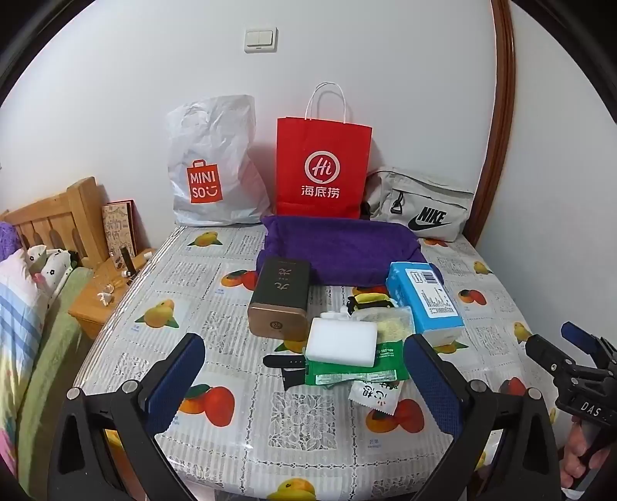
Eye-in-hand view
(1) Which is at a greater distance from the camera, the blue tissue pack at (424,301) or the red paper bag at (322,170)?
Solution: the red paper bag
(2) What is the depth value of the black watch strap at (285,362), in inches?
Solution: 12.0 inches
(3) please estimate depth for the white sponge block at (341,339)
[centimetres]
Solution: 26.3 centimetres
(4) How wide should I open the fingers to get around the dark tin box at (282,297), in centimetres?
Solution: 7.7 centimetres
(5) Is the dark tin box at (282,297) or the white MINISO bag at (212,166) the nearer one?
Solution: the dark tin box
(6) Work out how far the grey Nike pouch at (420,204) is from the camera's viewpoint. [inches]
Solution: 22.5 inches
